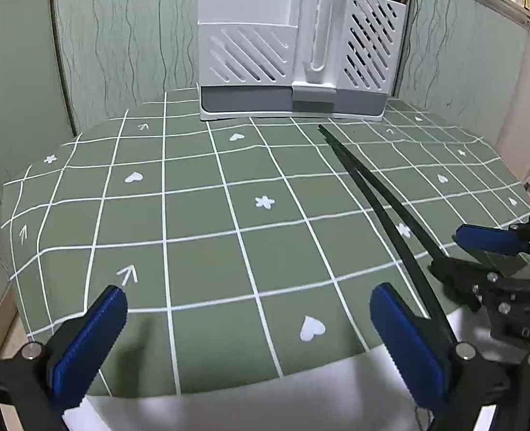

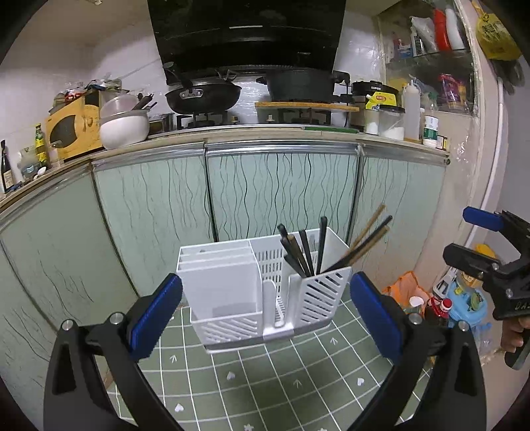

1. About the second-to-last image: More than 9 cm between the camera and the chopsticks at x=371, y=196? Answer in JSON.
{"result": true}
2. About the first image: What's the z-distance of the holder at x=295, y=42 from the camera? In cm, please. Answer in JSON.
{"result_cm": 27.5}
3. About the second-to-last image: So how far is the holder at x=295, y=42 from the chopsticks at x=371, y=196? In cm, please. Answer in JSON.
{"result_cm": 18.1}
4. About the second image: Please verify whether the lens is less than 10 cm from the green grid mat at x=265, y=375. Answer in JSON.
{"result": false}
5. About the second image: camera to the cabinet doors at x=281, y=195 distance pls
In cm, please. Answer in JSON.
{"result_cm": 59.9}
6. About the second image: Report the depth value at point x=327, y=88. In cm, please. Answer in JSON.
{"result_cm": 65.7}
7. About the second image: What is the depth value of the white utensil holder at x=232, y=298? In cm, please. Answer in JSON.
{"result_cm": 26.7}
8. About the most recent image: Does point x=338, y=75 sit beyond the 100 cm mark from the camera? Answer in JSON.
{"result": false}
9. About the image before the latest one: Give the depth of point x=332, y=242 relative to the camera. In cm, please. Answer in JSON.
{"result_cm": 19.4}
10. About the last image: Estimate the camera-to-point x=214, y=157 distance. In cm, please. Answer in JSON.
{"result_cm": 54.0}
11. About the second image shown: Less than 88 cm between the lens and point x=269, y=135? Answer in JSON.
{"result": true}
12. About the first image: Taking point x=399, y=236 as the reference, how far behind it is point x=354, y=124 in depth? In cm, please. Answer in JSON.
{"result_cm": 14.0}
